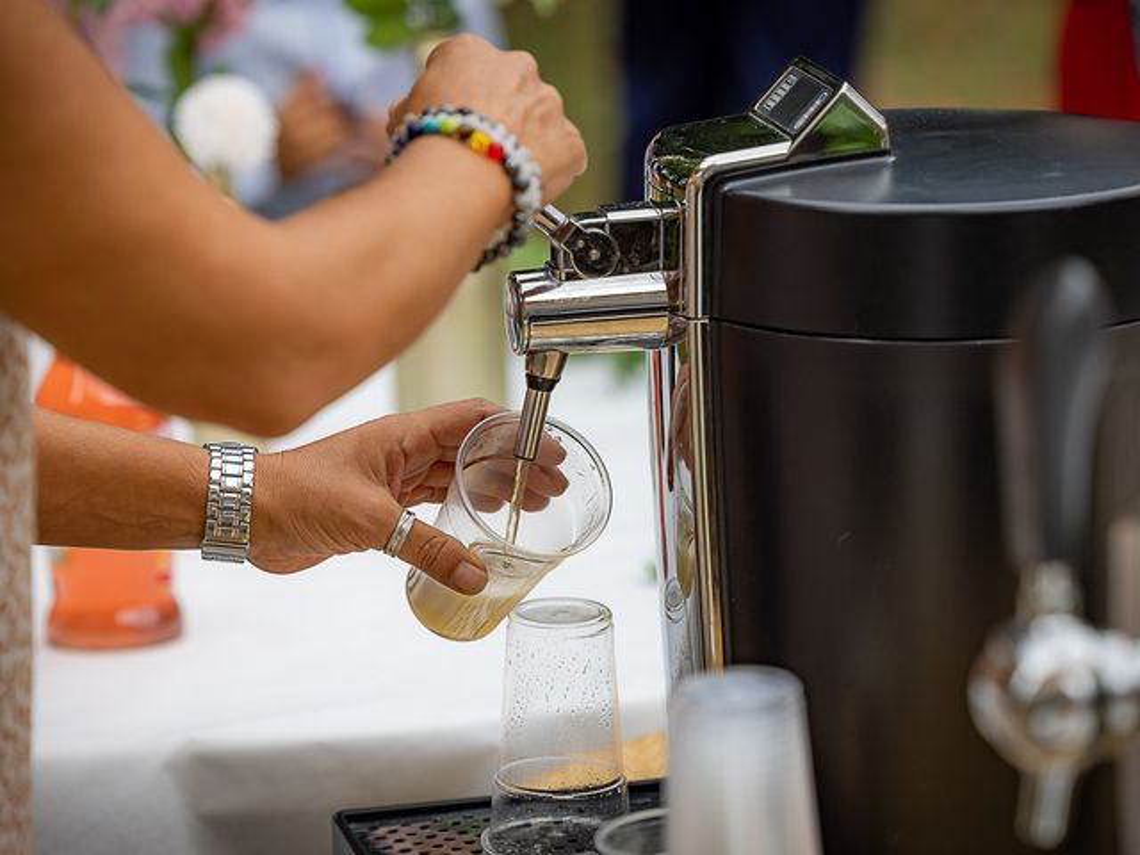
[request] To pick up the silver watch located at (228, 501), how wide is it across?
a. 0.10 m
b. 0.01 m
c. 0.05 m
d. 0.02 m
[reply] d. 0.02 m
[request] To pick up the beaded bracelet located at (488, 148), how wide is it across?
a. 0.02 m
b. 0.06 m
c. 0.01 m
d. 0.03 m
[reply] b. 0.06 m
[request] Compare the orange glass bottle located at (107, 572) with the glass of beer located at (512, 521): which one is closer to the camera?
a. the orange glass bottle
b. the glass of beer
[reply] b. the glass of beer
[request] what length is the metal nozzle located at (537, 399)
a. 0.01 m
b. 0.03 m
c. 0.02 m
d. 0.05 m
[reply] d. 0.05 m
